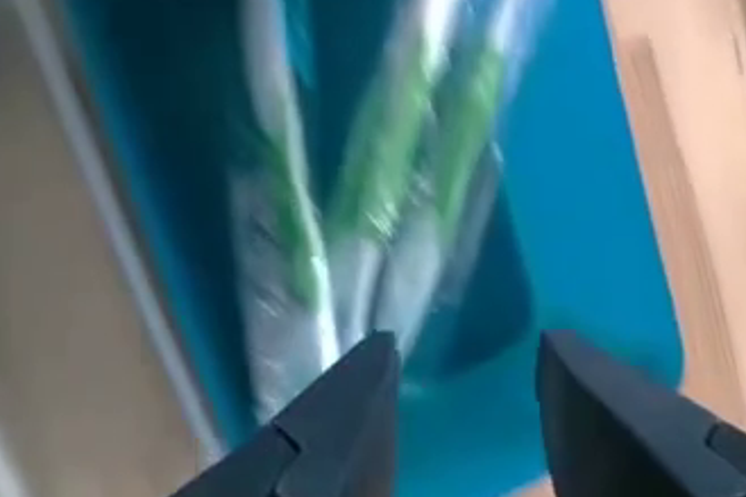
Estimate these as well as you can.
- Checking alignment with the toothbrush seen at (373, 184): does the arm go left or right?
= left
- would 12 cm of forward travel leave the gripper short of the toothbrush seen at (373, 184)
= No.
